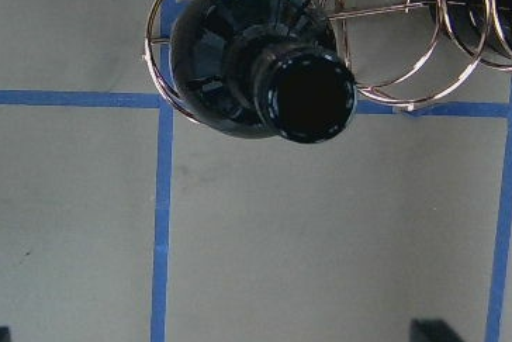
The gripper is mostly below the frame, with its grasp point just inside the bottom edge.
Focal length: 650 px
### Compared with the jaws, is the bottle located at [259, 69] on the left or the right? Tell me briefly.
The bottle located at [259, 69] lies to the gripper's right.

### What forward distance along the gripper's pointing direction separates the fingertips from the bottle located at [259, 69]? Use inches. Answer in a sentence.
The approach depth from the fingertips to the bottle located at [259, 69] is about 2.0 in.

